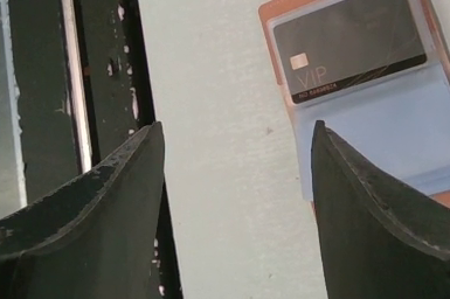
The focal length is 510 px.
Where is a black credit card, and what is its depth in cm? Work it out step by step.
Position in the image: (348, 43)
Endpoints: (282, 63), (413, 21)
Size in the image = √((413 - 282)² + (63 - 21)²) = 138 px
True size ≈ 8.5 cm
Depth = focal length × true size / size in the image = 510 × 8.5 / 138 = 31.4 cm
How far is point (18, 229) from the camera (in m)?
0.076
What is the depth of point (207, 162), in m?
0.355
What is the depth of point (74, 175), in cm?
39.6
